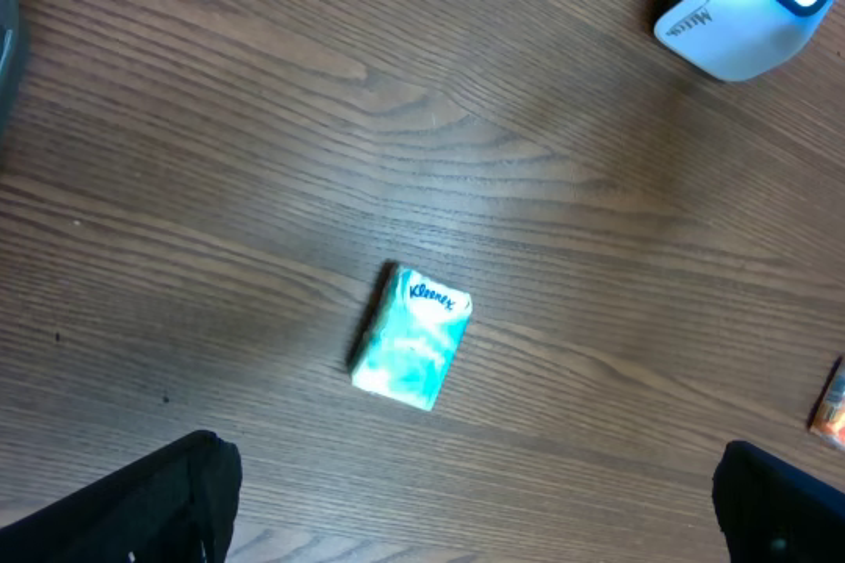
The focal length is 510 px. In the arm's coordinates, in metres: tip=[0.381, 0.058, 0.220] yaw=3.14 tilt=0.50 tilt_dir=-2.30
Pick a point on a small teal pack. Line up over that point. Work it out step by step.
Small teal pack: pixel (404, 358)
Where the gripper would land: (341, 302)
Offset right in the picture ≈ 0.032 m
Offset up in the picture ≈ -0.031 m
Picture right, in the arm's axes = (cos(yaw), sin(yaw)) = (cos(3.14), sin(3.14)) = (-1.000, 0.002)
Picture up, in the arm's axes = (-sin(yaw), cos(yaw)) = (-0.002, -1.000)
Move = offset right * picture right + offset up * picture up = 0.032 * (-1.000, 0.002) + (-0.031) * (-0.002, -1.000) = (-0.032, 0.031) m
New position = tip + move = (0.381, 0.058) + (-0.032, 0.031) = (0.349, 0.089) m
Distance to move = sqrt((-0.032)^2 + 0.031^2) = 0.045 m
Lined up to begin with (within 0.02 m)? 0.045 >= 0.02, so no
